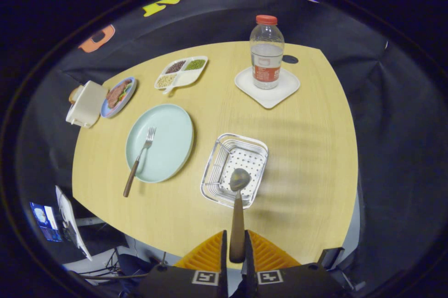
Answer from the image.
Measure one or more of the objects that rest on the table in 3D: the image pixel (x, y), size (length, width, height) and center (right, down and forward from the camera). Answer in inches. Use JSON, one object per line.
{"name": "light green plate", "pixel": [170, 149], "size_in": [8.4, 8.3, 0.7], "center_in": [-6.6, -1.3, 13.2]}

